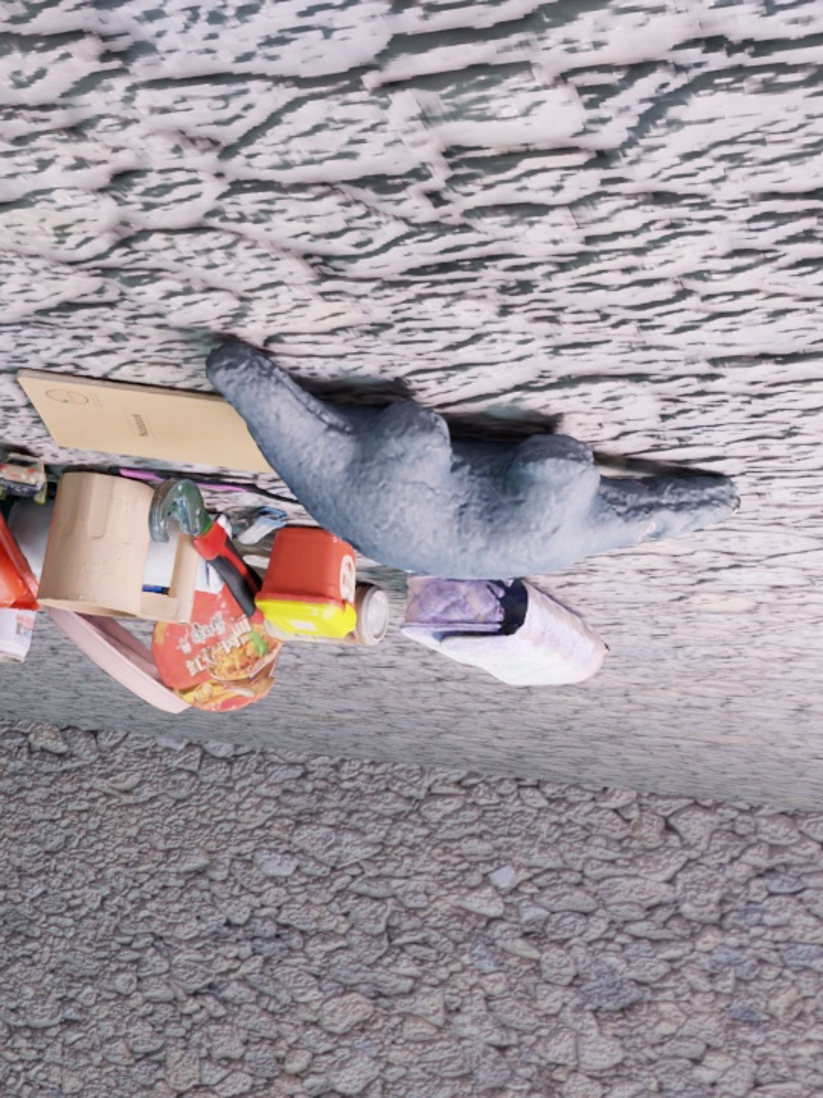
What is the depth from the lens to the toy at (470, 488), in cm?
85.9
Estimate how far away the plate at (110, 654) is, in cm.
150.4
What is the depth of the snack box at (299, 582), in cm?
119.1
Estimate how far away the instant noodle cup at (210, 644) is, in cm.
146.9
